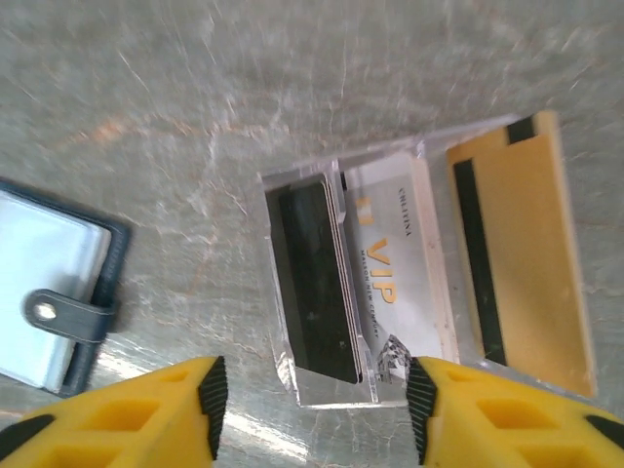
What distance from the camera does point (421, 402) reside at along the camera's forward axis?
8.3cm

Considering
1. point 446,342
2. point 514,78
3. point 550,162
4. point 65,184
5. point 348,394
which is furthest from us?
point 65,184

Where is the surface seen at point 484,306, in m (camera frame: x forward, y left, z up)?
(0.158, -0.070, -0.032)

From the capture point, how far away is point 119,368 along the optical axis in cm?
21.5

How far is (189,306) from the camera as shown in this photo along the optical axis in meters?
0.211

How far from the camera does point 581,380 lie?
12.1cm

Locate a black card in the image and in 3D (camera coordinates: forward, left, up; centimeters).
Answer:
(314, 288), at (16.6, 0.1, -2.5)

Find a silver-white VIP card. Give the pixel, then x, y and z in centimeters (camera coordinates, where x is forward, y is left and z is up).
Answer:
(395, 273), at (15.1, -3.1, -1.7)

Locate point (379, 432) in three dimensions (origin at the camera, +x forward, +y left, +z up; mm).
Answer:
(204, -34, -109)

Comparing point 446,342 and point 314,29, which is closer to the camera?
point 446,342

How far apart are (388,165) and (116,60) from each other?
168mm

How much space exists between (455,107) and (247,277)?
0.142m

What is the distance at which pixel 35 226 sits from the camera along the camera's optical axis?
20.6cm

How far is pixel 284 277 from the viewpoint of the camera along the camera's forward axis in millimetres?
182

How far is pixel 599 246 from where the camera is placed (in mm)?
193

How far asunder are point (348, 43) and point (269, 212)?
99 mm

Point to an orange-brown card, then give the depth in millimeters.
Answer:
(521, 254), 136 millimeters

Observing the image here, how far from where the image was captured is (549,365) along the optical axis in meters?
0.131

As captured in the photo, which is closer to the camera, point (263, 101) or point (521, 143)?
point (521, 143)

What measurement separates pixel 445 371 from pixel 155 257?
0.177 m
